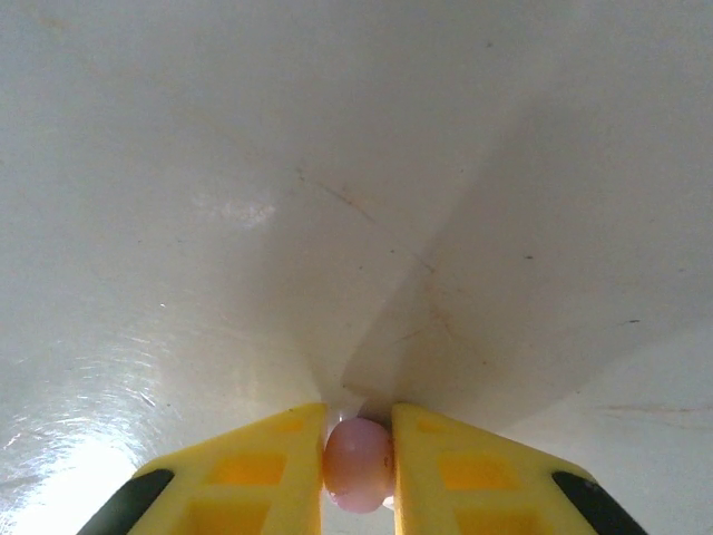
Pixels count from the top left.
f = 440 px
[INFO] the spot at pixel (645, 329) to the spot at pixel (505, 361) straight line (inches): 0.9
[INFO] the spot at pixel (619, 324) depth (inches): 2.7
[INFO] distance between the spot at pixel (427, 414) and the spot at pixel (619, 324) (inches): 1.4
